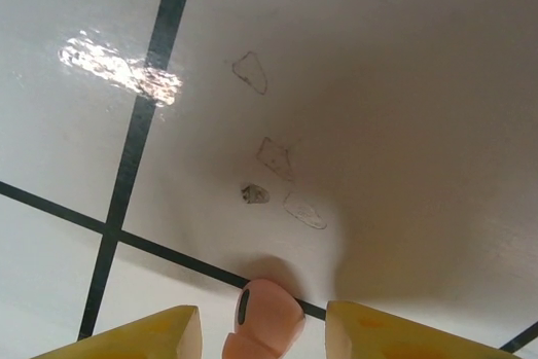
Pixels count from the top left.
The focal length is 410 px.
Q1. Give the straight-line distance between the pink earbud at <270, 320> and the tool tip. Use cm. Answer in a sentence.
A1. Measured at the fingertips, my distance to the pink earbud at <270, 320> is 0.4cm.

